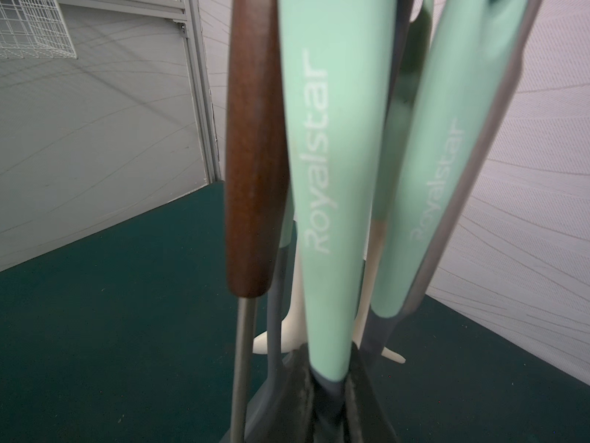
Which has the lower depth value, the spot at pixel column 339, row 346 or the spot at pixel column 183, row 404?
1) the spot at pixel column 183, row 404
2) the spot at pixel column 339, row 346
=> 2
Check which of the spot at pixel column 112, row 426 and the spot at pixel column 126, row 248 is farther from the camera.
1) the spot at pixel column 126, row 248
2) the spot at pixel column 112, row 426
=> 1
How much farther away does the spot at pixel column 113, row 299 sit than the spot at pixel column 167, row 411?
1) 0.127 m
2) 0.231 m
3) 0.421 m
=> 1
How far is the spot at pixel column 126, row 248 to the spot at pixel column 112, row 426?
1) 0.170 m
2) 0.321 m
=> 2
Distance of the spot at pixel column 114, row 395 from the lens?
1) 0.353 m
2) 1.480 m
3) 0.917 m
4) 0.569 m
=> 1
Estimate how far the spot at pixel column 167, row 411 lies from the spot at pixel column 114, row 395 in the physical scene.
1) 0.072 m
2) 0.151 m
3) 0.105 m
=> 1
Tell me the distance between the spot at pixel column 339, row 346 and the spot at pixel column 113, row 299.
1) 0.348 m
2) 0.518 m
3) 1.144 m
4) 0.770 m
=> 2
